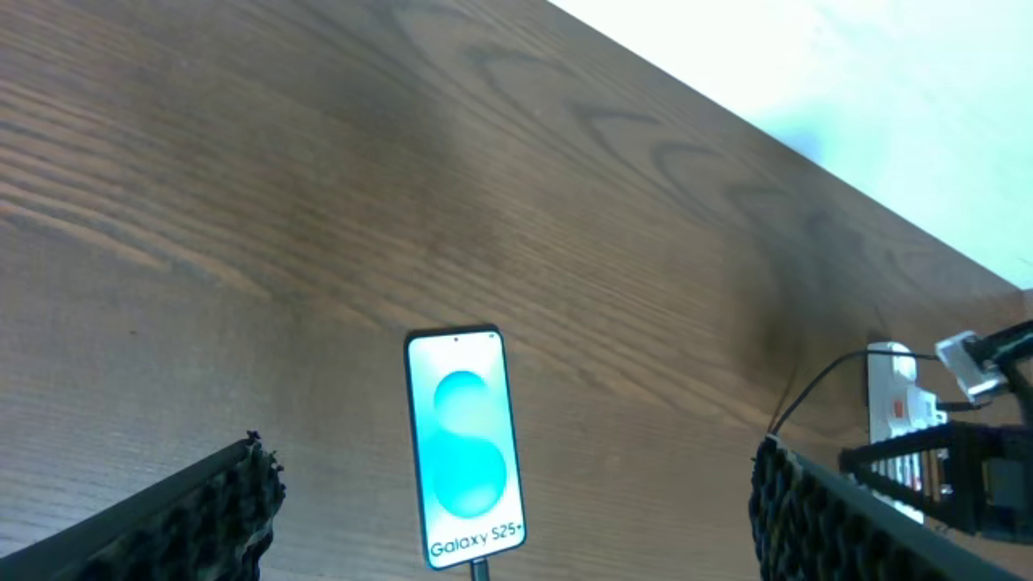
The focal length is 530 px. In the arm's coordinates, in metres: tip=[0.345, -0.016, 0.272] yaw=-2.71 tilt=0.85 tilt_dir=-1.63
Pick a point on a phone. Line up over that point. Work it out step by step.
Phone: pixel (460, 410)
Where the gripper would land: (311, 444)
Error right in the image ~ 0.097 m
Error up in the image ~ 0.024 m
Image right, in the arm's axes = (cos(yaw), sin(yaw)) = (cos(-2.71), sin(-2.71)) = (-0.908, -0.418)
Image up, in the arm's axes = (-sin(yaw), cos(yaw)) = (0.418, -0.908)
Move = error right * image right + error up * image up = 0.097 * (-0.908, -0.418) + 0.024 * (0.418, -0.908) = (-0.078, -0.062) m
Goal = tip + move = (0.345, -0.016) + (-0.078, -0.062) = (0.267, -0.078) m
Distance to move = sqrt((-0.078)**2 + (-0.062)**2) = 0.100 m
Lined up before moving (within 0.02 m)? 0.100 >= 0.02, so no
